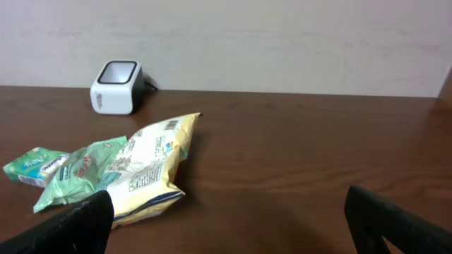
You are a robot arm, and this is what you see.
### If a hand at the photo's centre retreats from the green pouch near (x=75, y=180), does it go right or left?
right

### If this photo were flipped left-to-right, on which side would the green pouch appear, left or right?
right

